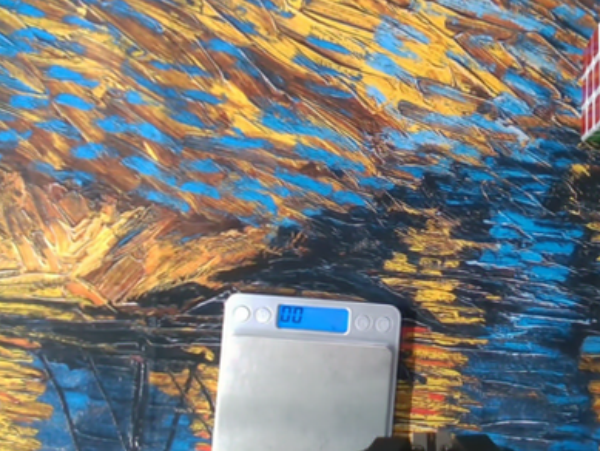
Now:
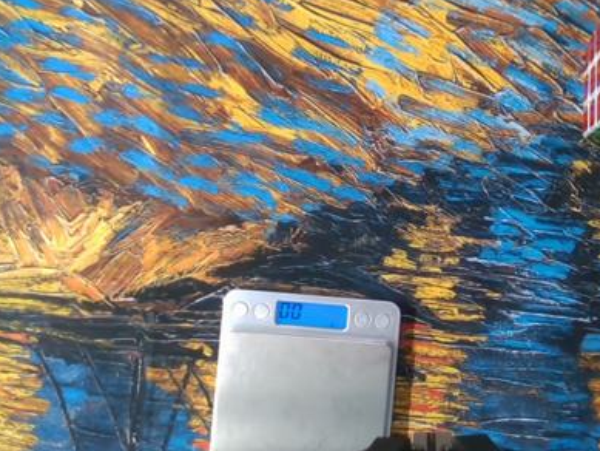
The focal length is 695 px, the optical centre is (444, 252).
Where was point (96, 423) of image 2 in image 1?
[98, 428]
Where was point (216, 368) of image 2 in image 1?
[218, 372]
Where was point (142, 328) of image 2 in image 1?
[145, 332]
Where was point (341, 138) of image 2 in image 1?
[341, 143]
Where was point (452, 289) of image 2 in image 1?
[452, 292]
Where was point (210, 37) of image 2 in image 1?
[211, 44]
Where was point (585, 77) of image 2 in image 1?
[583, 82]
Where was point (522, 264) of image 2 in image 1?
[521, 267]
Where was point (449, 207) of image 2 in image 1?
[449, 211]
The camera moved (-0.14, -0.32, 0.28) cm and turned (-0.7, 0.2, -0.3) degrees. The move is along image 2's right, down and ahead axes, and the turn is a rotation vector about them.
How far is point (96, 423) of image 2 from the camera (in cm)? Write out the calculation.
In image 1: (98, 428)
Lens distortion: small
Without the rotation = (98, 428) rotated by (0.7, -0.2, 0.3) degrees = (95, 417)
Shift in y = 417 - 423 = -6 px, too small to triangulate
Depth ~ 42.2 cm
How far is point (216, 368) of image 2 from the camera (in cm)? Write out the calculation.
In image 1: (218, 372)
Lens distortion: small
Without the rotation = (218, 372) rotated by (0.7, -0.2, 0.3) degrees = (215, 362)
Shift in y = 362 - 368 = -6 px, too small to triangulate
Depth ~ 42.3 cm
